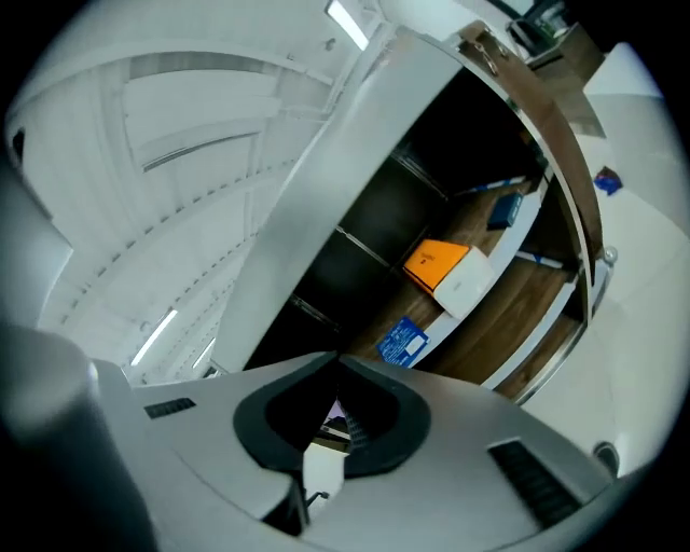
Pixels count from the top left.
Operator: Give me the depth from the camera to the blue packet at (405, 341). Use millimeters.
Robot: 289mm
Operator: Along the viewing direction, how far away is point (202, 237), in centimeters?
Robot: 205.7cm
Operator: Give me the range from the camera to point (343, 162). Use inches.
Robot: 6.3in
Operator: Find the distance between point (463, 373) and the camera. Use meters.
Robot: 0.376m
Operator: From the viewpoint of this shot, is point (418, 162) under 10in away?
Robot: No
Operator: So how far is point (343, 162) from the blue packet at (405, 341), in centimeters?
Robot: 31.1cm
